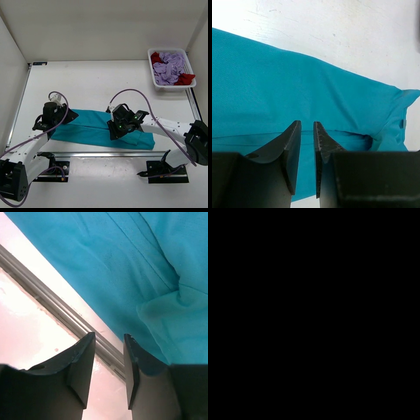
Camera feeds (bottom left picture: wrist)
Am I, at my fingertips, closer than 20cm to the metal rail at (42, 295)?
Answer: yes
